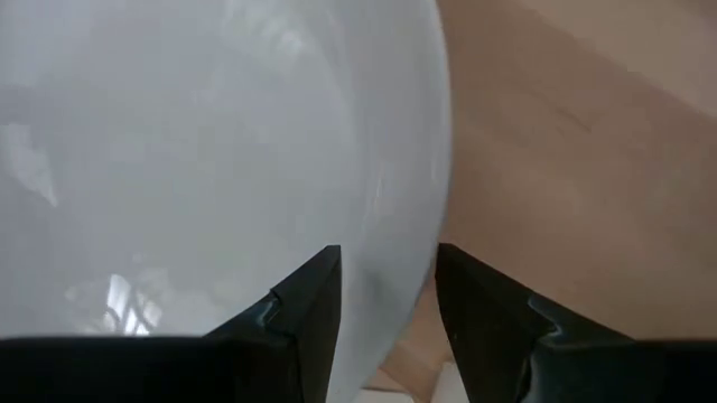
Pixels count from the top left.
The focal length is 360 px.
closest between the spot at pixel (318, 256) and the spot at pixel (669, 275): the spot at pixel (318, 256)
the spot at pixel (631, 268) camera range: 4.8 inches
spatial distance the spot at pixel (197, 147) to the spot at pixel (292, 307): 4.0 inches
